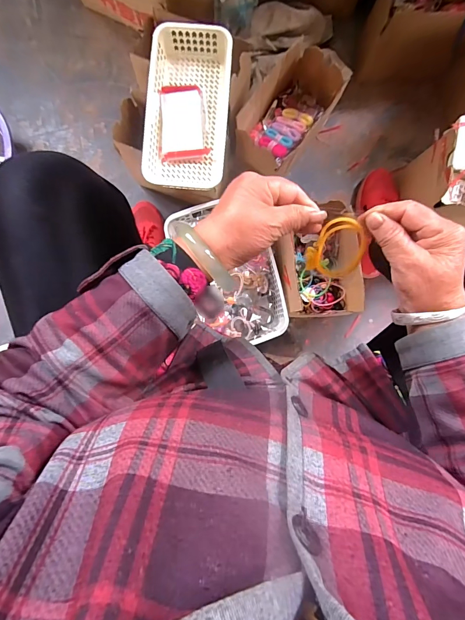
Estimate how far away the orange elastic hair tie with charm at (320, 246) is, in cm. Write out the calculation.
Edge pixels: (359, 221), (320, 274)
Physical size ~ 6.7 cm
Size in pixels = sqrt((359 - 320)**2 + (274 - 221)**2) = 66 px
Focal length ~ 340 px
Distance = focal length * physical size / size in pixels = 340 * 6.7 / 66 = 34.5 cm
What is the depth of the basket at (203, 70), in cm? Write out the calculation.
Edge pixels: (193, 23), (181, 189)
Physical size ~ 28.0 cm
Size in pixels = sqrt((193 - 181)**2 + (189 - 23)**2) = 166 px
Distance = focal length * physical size / size in pixels = 340 * 28.0 / 166 = 57.3 cm
